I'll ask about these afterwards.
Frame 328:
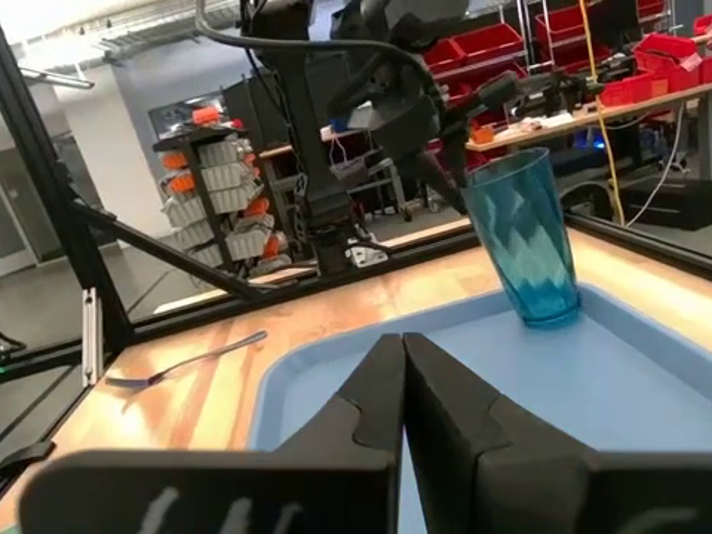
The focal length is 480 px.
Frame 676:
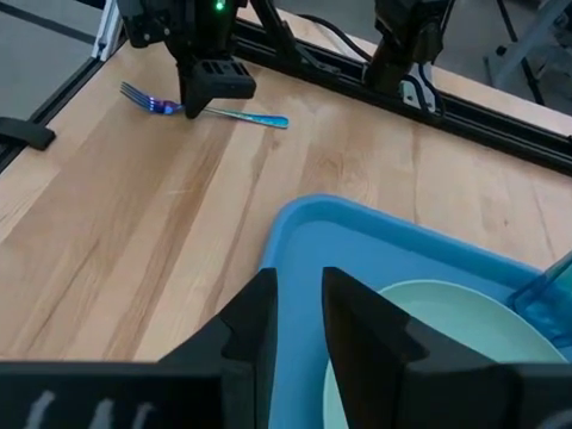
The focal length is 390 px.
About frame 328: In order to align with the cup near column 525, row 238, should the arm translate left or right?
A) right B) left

A

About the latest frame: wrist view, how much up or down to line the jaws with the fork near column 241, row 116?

Up: 0.4 cm.

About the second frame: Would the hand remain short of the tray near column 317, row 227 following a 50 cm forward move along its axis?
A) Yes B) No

B

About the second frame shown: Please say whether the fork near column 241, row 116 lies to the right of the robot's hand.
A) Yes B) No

B

